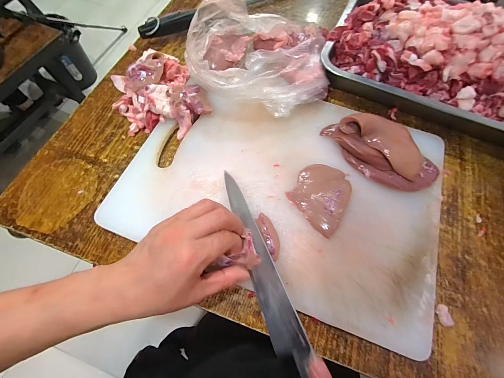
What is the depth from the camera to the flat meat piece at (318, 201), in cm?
31.1
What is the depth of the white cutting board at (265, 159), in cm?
31.3
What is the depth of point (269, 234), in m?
0.277
